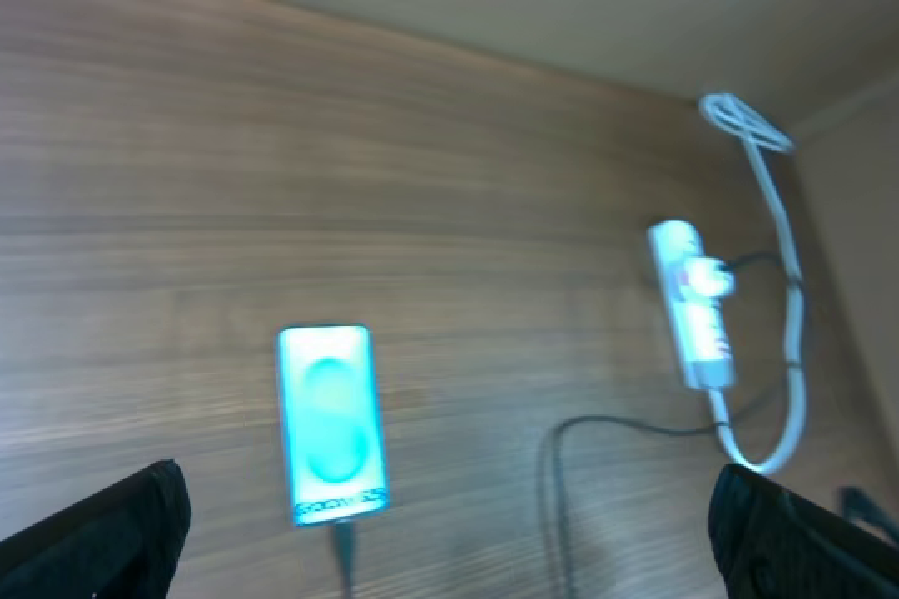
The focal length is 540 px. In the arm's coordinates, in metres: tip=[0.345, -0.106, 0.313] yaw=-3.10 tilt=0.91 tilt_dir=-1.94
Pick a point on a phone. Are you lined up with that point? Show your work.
Phone: pixel (325, 356)
Where the gripper would land if lowered vertically: (233, 496)
Gap right in the picture ~ 0.052 m
Gap up in the picture ~ 0.104 m
Picture right, in the arm's axes = (cos(yaw), sin(yaw)) = (cos(-3.10), sin(-3.10)) = (-0.999, -0.042)
Picture up, in the arm's axes = (-sin(yaw), cos(yaw)) = (0.042, -0.999)
Move = gap right * picture right + gap up * picture up = 0.052 * (-0.999, -0.042) + 0.104 * (0.042, -0.999) = (-0.048, -0.106) m
Goal = tip + move = (0.345, -0.106) + (-0.048, -0.106) = (0.297, -0.212) m
Distance to move = sqrt((-0.048)**2 + (-0.106)**2) = 0.116 m
Lined up (within 0.02 m)? 0.116 >= 0.02, so no
